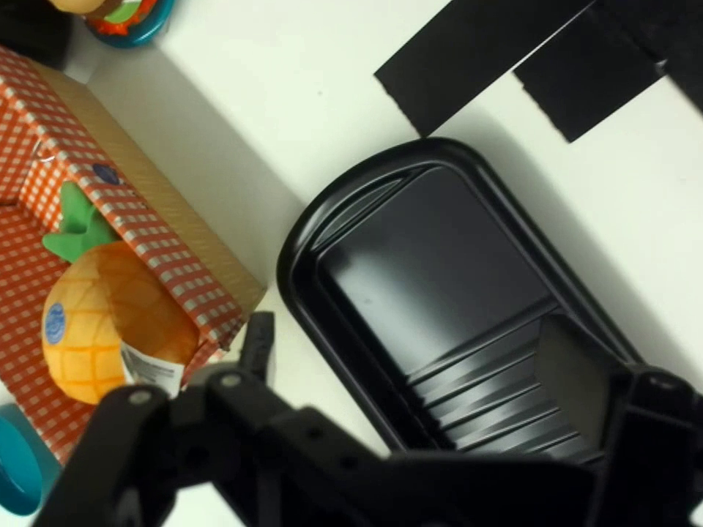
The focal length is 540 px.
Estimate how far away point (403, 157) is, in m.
0.294
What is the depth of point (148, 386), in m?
0.114
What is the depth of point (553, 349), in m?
0.150
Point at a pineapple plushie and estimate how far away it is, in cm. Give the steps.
Position in the image: (118, 328)
Endpoints: (56, 383), (166, 291)
Size in the image = √((166 - 56)² + (383 - 291)²) = 143 px
Real size ≈ 7.5 cm
Depth = focal length · real size / size in the image = 540 · 7.5 / 143 = 28.3 cm
